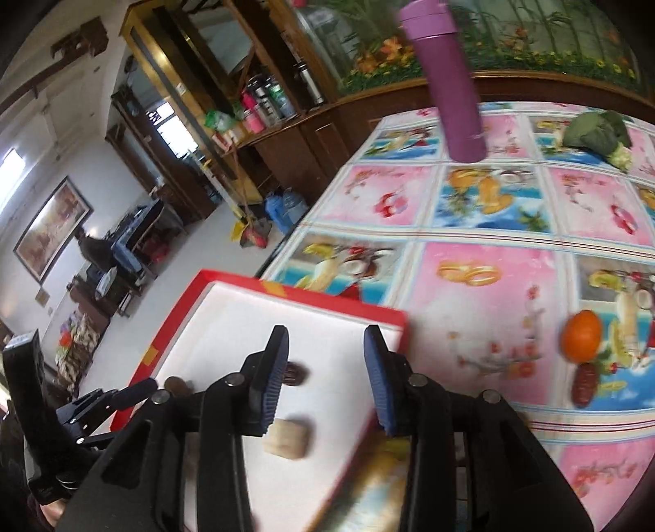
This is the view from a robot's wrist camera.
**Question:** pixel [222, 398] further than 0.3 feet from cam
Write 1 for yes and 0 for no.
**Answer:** 0

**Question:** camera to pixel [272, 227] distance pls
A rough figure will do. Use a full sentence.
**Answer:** Along the camera's viewing axis, pixel [272, 227] is 7 feet out.

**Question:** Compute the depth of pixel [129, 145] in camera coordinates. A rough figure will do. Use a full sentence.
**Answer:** Pixel [129, 145] sits 10 feet from the camera.

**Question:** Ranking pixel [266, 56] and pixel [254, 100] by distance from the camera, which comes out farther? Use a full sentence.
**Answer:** Between pixel [266, 56] and pixel [254, 100], the more distant from the lens is pixel [254, 100].

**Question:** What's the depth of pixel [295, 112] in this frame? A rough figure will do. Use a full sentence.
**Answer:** Pixel [295, 112] has a depth from the camera of 4 feet.

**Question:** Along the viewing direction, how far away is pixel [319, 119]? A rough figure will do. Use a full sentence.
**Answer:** From the lens, pixel [319, 119] is about 4 feet away.

